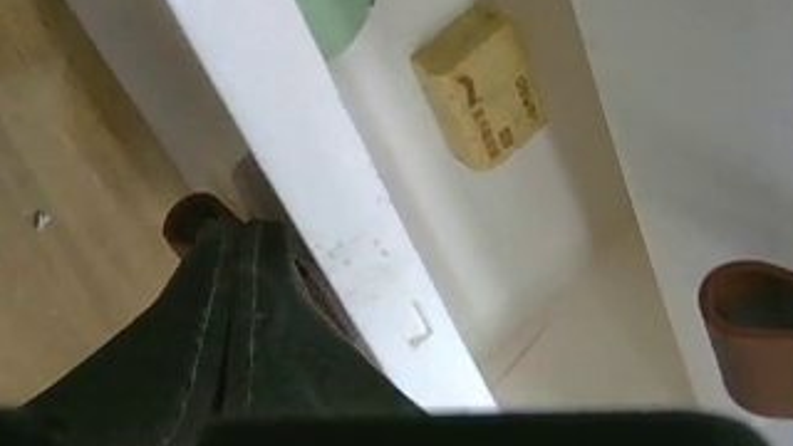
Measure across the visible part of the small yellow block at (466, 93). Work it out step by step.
True size ~ 2.7 cm
Opposite edges: (431, 110), (530, 64)
Size in pixels = sqrt((530 - 431)**2 + (110 - 64)**2) = 109 px
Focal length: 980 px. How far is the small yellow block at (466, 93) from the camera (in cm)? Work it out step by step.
Distance = focal length * true size / size in pixels = 980 * 2.7 / 109 = 24.3 cm
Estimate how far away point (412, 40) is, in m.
0.22
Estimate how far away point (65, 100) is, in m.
0.19
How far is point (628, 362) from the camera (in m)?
0.26
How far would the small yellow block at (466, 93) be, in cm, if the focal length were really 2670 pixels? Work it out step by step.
Distance = focal length * true size / size in pixels = 2670 * 2.7 / 109 = 66.1 cm
